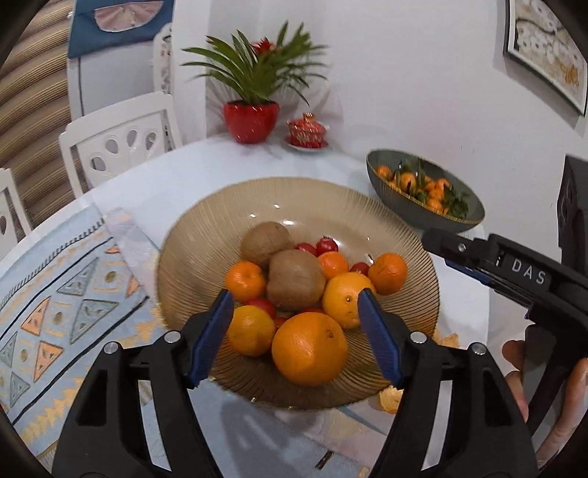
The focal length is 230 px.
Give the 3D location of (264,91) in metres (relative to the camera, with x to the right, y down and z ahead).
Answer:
(-0.076, -0.369, 0.495)

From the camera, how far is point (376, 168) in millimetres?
438

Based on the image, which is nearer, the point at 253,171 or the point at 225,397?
the point at 225,397

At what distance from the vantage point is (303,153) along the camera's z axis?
57.1 cm

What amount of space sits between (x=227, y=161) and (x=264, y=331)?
430 millimetres

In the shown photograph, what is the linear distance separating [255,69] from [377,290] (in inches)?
21.00

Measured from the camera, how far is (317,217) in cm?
30.8

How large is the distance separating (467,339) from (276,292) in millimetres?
259

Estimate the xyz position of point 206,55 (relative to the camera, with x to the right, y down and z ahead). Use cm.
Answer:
(-21.4, -43.9, 39.2)

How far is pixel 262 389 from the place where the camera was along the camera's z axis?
5.03 inches

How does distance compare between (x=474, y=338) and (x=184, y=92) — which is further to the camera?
(x=184, y=92)

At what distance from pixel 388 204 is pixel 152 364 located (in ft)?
1.246

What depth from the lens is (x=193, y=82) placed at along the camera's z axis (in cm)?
52.1

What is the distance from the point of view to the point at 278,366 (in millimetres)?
144

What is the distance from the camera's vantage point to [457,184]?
41.9cm

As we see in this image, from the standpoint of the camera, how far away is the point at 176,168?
1.479 ft

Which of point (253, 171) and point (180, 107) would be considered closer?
point (253, 171)

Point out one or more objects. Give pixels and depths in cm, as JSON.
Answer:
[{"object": "amber bowl", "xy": [423, 257], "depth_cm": 21.8}]
